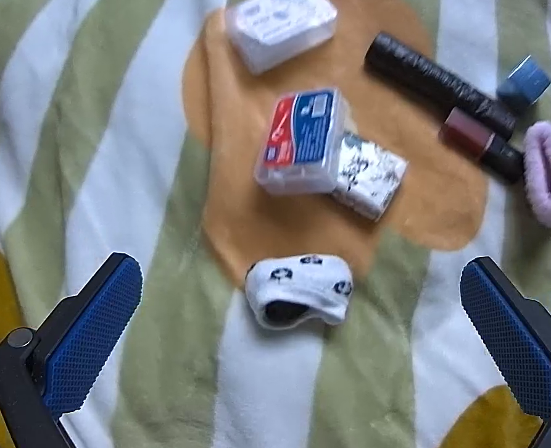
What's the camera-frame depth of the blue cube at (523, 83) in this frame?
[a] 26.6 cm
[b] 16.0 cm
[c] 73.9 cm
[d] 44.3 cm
a
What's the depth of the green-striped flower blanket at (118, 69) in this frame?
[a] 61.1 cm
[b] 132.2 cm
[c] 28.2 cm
c
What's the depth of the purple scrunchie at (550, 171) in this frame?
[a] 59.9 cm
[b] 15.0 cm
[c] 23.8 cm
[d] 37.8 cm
c
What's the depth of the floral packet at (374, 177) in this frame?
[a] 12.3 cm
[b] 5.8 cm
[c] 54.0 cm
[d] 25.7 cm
d
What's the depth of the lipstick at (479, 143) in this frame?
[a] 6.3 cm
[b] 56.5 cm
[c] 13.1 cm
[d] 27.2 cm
d
